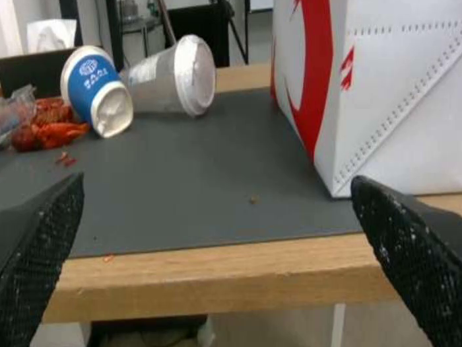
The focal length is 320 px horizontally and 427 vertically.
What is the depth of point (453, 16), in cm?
20.2
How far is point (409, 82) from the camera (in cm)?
21.2
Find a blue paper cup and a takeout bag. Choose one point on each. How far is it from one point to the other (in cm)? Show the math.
Blue paper cup: at (96, 92), depth ≈ 44.5 cm
Takeout bag: at (398, 55), depth ≈ 20.8 cm
Difference across the image ≈ 26.8 cm
Depth difference = 44.5 − 20.8 = 23.7 cm
Distance = √(difference across the image² + depth difference²) = √(26.8² + 23.7²) = 35.8 cm
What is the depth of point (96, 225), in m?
0.25
